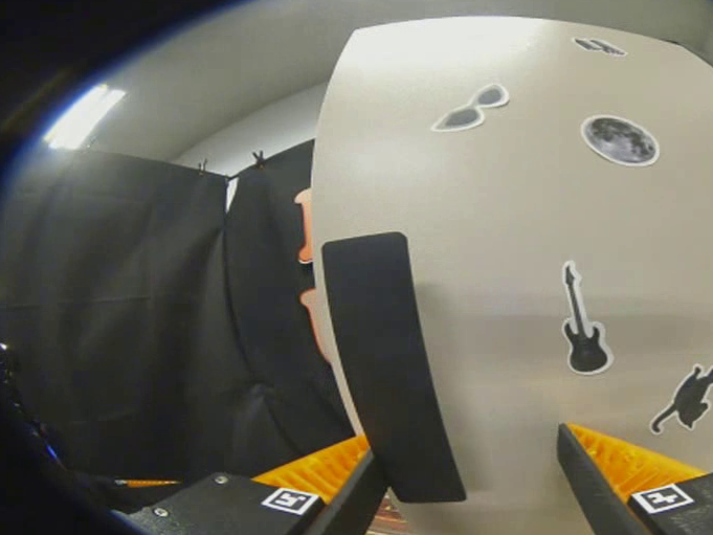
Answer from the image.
How far is the black handle seen at x=387, y=369 from where the picture was taken? Answer: Depth: 116 mm.
Please estimate how far the black handle seen at x=387, y=369 lies from the spot at pixel x=620, y=405. Answer: I'd say 110 mm.
How far off is the spot at pixel x=620, y=405 from whoever took this picture? Answer: The camera is 104 mm from the spot at pixel x=620, y=405.
How far is the spot at pixel x=246, y=507 away from the spot at pixel x=572, y=384? Answer: About 143 mm, straight-line.
Which is nearer in depth, the spot at pixel x=617, y=378 or the spot at pixel x=246, y=507? Answer: The spot at pixel x=246, y=507, I think.
Guess how far the spot at pixel x=572, y=384 is from the lens. Answer: Estimated at 117 mm.
Distance from camera: which is greater, the spot at pixel x=377, y=320 or the spot at pixel x=433, y=335? Answer: The farther one is the spot at pixel x=433, y=335.
what depth is the spot at pixel x=331, y=280 at Answer: I'd estimate 123 mm.
